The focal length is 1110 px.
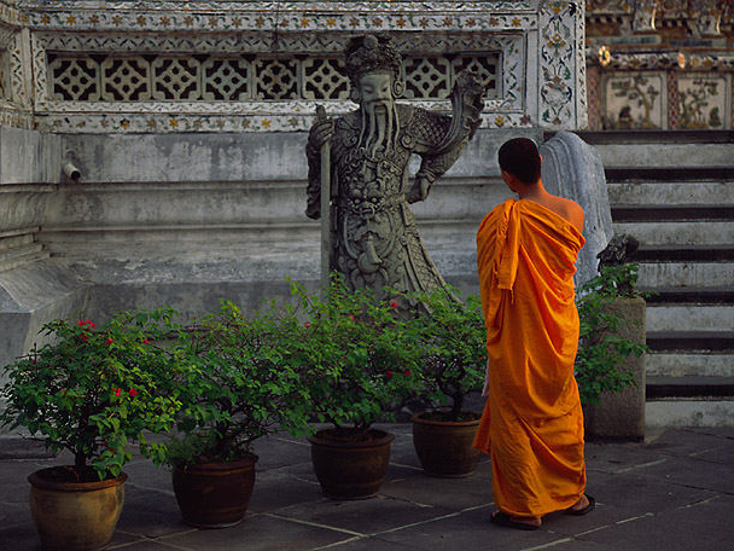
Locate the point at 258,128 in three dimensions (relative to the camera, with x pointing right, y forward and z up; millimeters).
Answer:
(-855, 8794, 1161)

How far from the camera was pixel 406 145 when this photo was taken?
716cm

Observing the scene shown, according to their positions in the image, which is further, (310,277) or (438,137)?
(310,277)

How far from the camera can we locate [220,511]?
518cm

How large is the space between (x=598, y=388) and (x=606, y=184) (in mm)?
3026

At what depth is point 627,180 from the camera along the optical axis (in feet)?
29.7

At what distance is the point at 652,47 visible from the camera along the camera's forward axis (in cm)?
1324

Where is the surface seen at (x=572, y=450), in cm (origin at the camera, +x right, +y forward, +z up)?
(99, 531, -84)

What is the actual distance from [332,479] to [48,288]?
3254 millimetres

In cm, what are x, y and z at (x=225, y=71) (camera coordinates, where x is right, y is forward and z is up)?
(-115, 898, 164)

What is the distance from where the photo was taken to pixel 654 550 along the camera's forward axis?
4.82m

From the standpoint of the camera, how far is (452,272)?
8.76 metres

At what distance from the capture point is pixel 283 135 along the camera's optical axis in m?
8.74

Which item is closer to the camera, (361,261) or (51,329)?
(51,329)

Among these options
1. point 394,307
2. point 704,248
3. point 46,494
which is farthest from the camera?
point 704,248

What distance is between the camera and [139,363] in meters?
4.99

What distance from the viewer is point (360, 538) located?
5032 millimetres

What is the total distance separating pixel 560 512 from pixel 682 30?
9.53 meters

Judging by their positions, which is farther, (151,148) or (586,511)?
(151,148)

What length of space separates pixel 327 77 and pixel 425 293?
8.63 feet

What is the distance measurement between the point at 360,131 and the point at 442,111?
191cm

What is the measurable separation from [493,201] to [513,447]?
161 inches

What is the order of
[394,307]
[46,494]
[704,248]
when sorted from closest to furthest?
[46,494] < [394,307] < [704,248]
